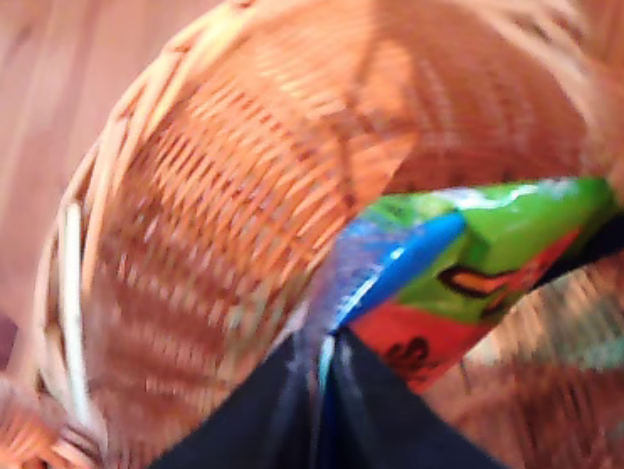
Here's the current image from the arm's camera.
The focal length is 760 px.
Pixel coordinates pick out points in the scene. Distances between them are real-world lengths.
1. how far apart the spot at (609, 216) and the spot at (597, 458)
about 108 mm
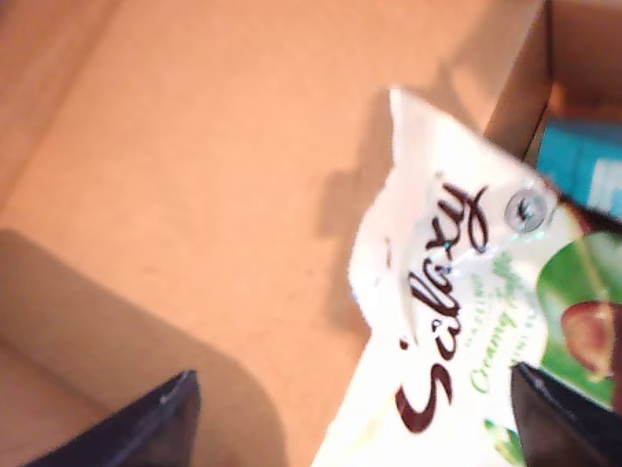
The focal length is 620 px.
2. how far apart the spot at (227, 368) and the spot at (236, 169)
about 75 mm
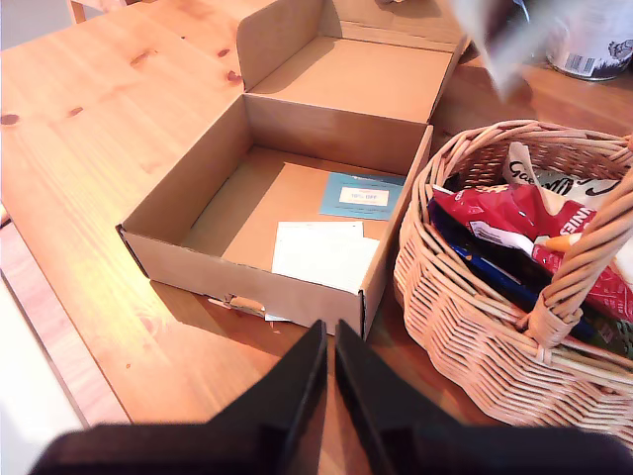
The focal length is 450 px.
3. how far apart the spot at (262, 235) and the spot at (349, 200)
about 93 mm
